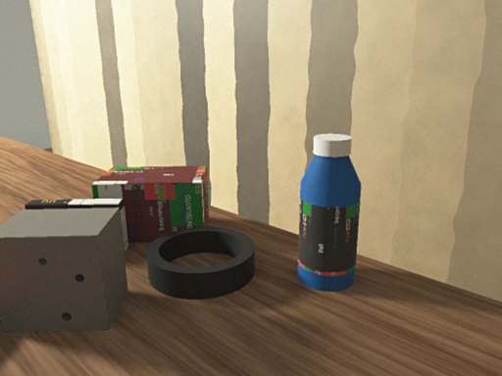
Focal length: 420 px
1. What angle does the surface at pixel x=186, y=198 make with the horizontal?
About 90 deg.
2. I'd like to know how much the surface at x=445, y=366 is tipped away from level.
About 0 deg.
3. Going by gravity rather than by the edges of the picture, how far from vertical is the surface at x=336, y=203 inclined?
About 0 deg.
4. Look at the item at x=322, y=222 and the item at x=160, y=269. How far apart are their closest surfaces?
About 3.9 centimetres.
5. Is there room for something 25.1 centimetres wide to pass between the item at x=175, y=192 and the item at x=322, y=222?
No.
